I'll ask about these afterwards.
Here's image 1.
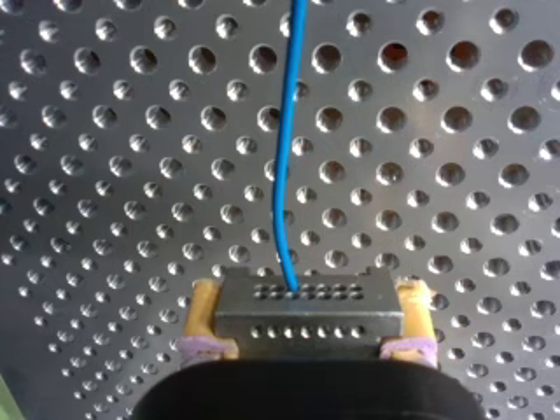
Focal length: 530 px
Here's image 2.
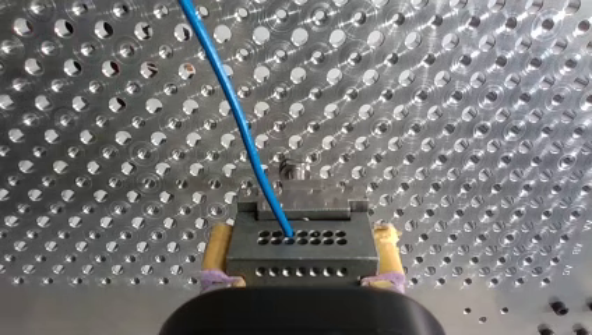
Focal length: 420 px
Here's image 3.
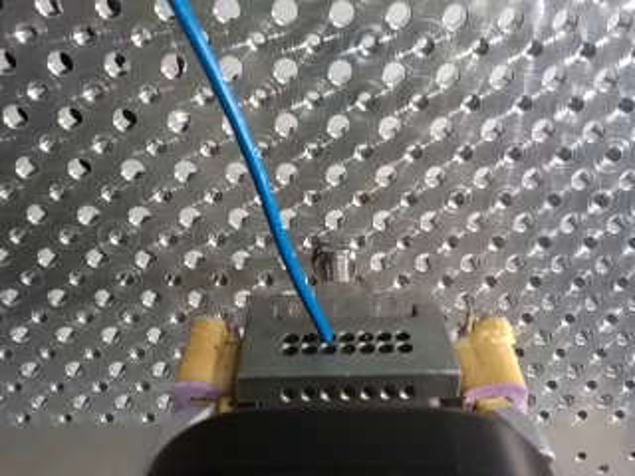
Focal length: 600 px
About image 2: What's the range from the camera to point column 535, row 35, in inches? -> Roughly 8.8in.
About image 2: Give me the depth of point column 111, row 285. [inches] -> It's about 11.8in away.
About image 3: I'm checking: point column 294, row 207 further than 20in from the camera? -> no
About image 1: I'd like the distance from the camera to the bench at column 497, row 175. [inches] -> 6.8in from the camera.
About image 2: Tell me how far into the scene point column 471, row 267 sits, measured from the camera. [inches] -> That's 12.0in.
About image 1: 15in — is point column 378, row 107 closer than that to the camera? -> yes
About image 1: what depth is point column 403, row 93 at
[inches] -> Estimated at 6.5in.
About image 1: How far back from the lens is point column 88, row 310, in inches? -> Around 10.2in.
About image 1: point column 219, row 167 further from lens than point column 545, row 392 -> no
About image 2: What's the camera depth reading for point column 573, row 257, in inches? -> It's roughly 12.0in from the lens.
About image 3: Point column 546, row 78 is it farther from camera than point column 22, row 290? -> no
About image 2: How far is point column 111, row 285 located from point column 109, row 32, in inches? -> They're about 6.9in apart.
